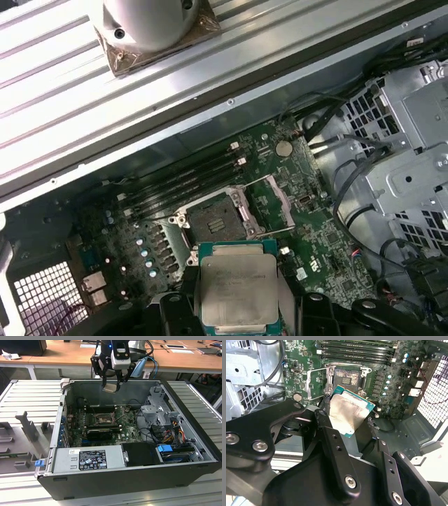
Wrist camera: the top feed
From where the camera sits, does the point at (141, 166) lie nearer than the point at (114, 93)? yes
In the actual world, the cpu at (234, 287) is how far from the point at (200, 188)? 19.4 cm
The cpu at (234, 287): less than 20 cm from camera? yes
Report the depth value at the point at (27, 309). 23.1 cm
